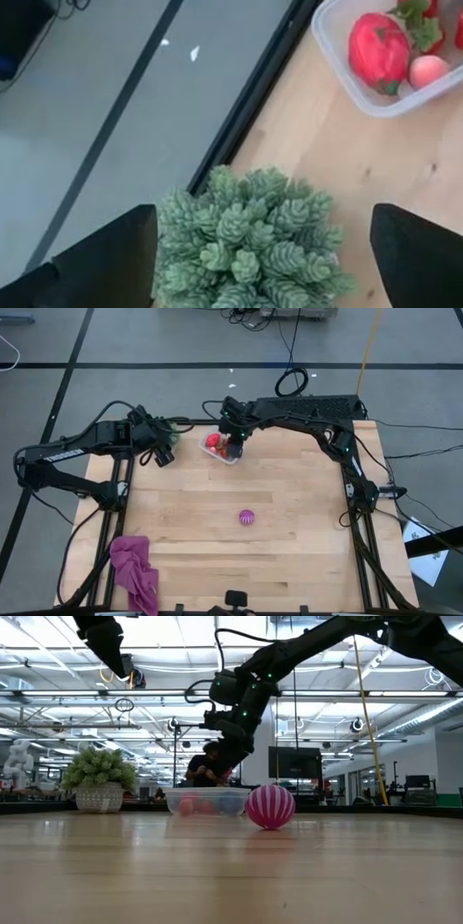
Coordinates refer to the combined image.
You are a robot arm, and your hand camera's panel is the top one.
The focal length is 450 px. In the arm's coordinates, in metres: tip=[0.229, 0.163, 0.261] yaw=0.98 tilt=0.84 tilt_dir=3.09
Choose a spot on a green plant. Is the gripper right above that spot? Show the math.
Green plant: pixel (251, 263)
Spot straight below the gripper: (422, 279)
Gap right in the image: about -0.079 m
Gap up in the image: about 0.006 m
Image right, in the arm's axes = (cos(yaw), sin(yaw)) = (cos(0.98), sin(0.98)) = (0.557, 0.830)
Image up, in the arm's axes = (-sin(yaw), cos(yaw)) = (-0.830, 0.557)
Move = gap right * image right + gap up * image up = -0.079 * (0.557, 0.830) + 0.006 * (-0.830, 0.557) = (-0.049, -0.062) m
Target = tip + move = (0.229, 0.163) + (-0.049, -0.062) = (0.180, 0.101) m
Distance to move = sqrt((-0.049)^2 + (-0.062)^2) = 0.079 m
Lined up (within 0.02 m)? 0.079 >= 0.02, so no
